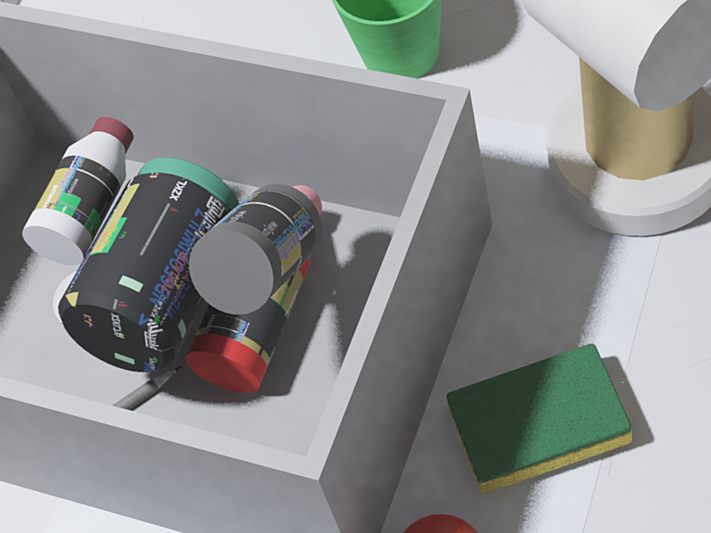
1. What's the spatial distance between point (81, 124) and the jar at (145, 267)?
About 0.24 meters.
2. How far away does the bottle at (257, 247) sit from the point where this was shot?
About 1.10 meters.
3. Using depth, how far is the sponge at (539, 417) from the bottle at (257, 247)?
About 0.23 meters.
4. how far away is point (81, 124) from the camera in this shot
About 1.35 meters.
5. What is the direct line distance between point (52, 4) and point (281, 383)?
About 0.45 meters.
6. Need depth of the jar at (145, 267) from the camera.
About 1.16 meters.
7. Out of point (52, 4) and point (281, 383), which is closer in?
Point (281, 383).
